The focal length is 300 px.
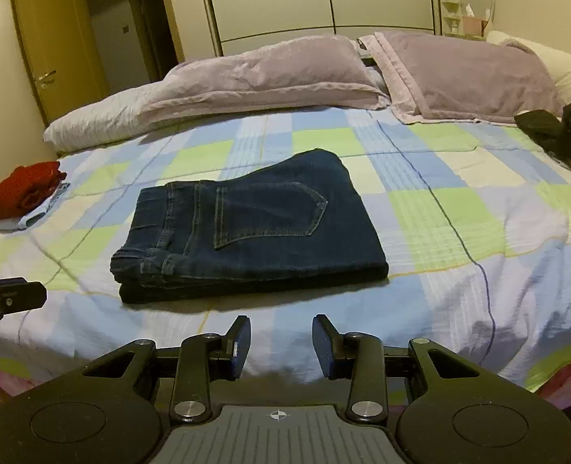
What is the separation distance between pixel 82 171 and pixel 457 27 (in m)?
2.317

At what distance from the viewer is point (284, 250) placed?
325mm

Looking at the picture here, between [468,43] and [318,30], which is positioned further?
[318,30]

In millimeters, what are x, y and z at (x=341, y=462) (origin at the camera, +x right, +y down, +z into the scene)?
(10, 40, 41)

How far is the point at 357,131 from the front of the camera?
26.54 inches

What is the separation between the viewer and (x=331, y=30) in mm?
1910

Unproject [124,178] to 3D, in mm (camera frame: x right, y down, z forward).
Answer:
(-394, -136, 669)

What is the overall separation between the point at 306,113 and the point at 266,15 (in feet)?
5.537

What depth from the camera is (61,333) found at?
0.939 ft

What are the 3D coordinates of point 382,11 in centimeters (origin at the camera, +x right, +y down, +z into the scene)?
(73.5, -166.6, 177.1)

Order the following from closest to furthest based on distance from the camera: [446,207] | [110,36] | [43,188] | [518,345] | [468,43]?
[518,345]
[446,207]
[43,188]
[468,43]
[110,36]

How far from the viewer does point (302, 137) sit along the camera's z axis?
684mm

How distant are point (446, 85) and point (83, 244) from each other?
958mm

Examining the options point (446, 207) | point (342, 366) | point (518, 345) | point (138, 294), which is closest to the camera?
point (342, 366)

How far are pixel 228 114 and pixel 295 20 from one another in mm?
1583

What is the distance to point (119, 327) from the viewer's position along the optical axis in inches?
11.15

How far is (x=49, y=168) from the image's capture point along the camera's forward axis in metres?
0.652

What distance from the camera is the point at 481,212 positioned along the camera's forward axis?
0.370 meters

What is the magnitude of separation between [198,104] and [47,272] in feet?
2.090

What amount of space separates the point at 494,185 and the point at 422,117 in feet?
1.174

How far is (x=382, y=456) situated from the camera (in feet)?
0.136

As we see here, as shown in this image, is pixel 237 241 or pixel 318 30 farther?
pixel 318 30

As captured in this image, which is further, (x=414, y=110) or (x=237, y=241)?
(x=414, y=110)
